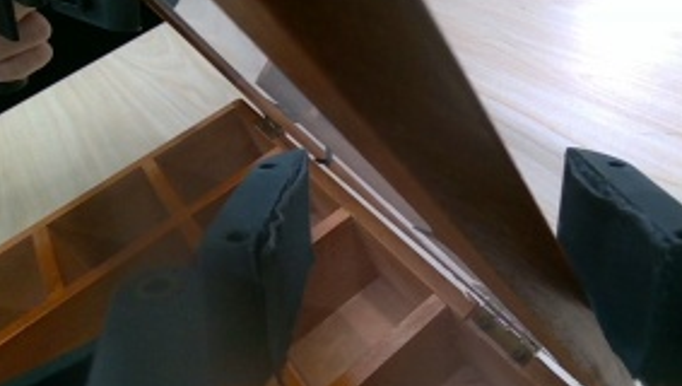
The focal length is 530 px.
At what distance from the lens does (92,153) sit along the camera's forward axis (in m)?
0.434

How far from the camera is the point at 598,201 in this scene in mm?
81

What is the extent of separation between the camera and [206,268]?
71mm

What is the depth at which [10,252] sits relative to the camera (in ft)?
0.972

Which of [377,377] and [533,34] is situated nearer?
[377,377]

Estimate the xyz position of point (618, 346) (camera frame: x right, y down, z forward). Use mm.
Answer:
(43, 24, 79)

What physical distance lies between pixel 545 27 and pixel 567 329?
1.102 ft

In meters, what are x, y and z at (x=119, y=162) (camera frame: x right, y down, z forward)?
(-0.167, -0.024, 0.414)

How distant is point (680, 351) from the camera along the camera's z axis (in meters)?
0.071

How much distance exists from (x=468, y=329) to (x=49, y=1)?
22.1 cm

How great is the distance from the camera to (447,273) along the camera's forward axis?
0.648 feet

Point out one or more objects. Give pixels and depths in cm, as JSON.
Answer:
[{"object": "table", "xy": [651, 22], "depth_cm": 33.6}]

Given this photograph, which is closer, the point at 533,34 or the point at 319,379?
the point at 319,379

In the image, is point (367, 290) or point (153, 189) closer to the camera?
point (367, 290)

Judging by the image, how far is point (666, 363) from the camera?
7.2 cm

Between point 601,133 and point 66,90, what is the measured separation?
48.4cm

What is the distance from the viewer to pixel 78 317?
262mm
